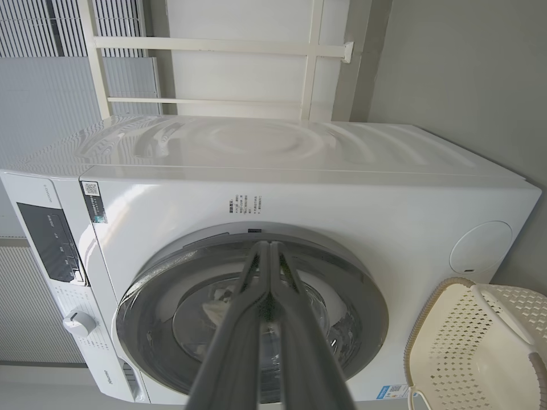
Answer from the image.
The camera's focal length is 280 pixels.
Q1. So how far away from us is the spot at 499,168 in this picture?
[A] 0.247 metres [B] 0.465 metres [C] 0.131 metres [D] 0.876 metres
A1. B

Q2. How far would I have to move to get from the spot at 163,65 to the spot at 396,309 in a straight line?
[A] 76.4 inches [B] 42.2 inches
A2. B

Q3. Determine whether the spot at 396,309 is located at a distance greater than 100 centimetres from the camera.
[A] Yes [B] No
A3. B

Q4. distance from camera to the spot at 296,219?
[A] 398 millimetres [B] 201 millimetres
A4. A

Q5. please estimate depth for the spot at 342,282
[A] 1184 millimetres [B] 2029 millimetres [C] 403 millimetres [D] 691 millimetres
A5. C

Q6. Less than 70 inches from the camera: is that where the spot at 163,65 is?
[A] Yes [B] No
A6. A

